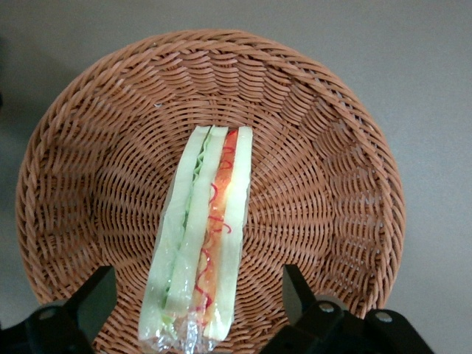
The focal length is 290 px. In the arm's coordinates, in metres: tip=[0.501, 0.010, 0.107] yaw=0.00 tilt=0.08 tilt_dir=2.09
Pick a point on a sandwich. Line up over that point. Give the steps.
Sandwich: pixel (203, 243)
Where the gripper would land: (216, 272)
Error right in the image ≈ -0.007 m
Error up in the image ≈ 0.016 m
Image right, in the arm's axes = (cos(yaw), sin(yaw)) = (cos(0.00), sin(0.00)) = (1.000, 0.000)
Image up, in the arm's axes = (-sin(yaw), cos(yaw)) = (0.000, 1.000)
Move = error right × image right + error up × image up = -0.007 × (1.000, 0.000) + 0.016 × (0.000, 1.000) = (-0.007, 0.016) m
Target = tip + move = (0.501, 0.010) + (-0.007, 0.016) = (0.494, 0.026) m
Length of the move = √((-0.007)² + 0.016²) = 0.017 m
Lined up before the move (within 0.02 m)? 0.017 < 0.02, so yes
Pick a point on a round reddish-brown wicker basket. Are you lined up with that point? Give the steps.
Round reddish-brown wicker basket: pixel (324, 184)
Where the gripper would land: (216, 272)
Error right in the image ≈ 0.084 m
Error up in the image ≈ 0.040 m
Image right, in the arm's axes = (cos(yaw), sin(yaw)) = (cos(0.00), sin(0.00)) = (1.000, 0.000)
Image up, in the arm's axes = (-sin(yaw), cos(yaw)) = (0.000, 1.000)
Move = error right × image right + error up × image up = 0.084 × (1.000, 0.000) + 0.040 × (0.000, 1.000) = (0.084, 0.040) m
Target = tip + move = (0.501, 0.010) + (0.084, 0.040) = (0.585, 0.050) m
Length of the move = √(0.084² + 0.040²) = 0.093 m
Lined up (within 0.02 m)? 0.093 ≥ 0.02, so no
